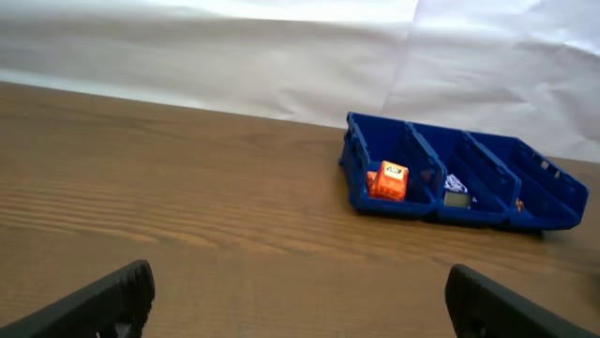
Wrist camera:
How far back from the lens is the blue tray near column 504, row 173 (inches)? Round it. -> 15 inches
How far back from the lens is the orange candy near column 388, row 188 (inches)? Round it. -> 15 inches
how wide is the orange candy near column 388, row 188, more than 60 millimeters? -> No
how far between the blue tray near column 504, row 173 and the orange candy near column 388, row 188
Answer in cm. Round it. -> 16 centimeters
